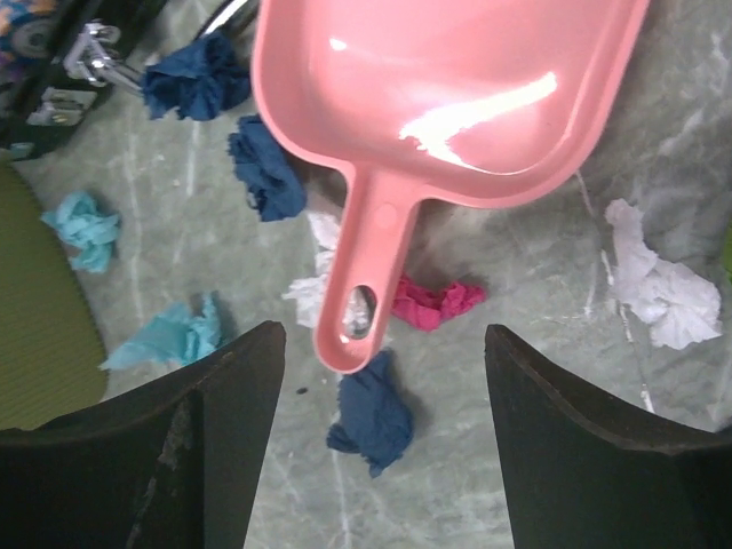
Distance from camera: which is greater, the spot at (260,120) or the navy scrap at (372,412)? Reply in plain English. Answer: For the spot at (260,120) versus the navy scrap at (372,412), the deeper object is the navy scrap at (372,412).
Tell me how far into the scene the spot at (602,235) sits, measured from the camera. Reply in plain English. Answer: Relative to the camera, the spot at (602,235) sits at a depth of 19 centimeters.
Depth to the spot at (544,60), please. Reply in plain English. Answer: Along the camera's viewing axis, the spot at (544,60) is 18 centimeters out.
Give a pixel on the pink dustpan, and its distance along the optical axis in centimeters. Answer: (445,79), 20 centimeters
